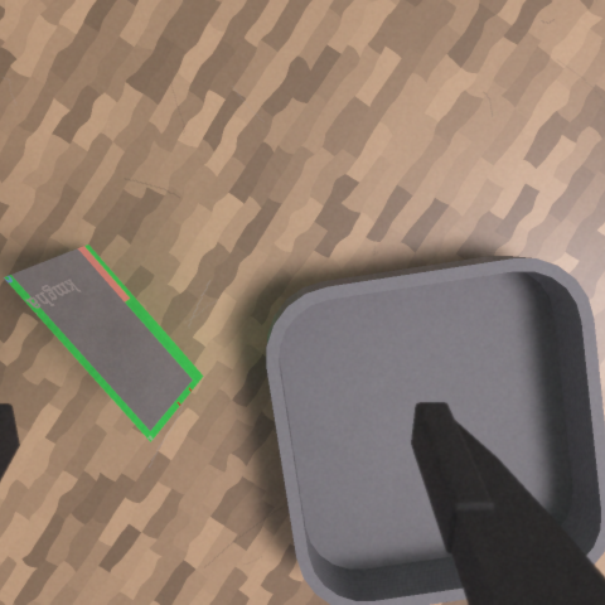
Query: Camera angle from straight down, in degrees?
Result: 7 deg
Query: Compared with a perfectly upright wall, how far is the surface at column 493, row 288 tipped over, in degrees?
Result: 90 deg
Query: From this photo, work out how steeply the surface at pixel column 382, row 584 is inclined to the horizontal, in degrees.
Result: 90 deg
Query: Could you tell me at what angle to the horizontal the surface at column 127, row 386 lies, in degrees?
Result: 75 deg
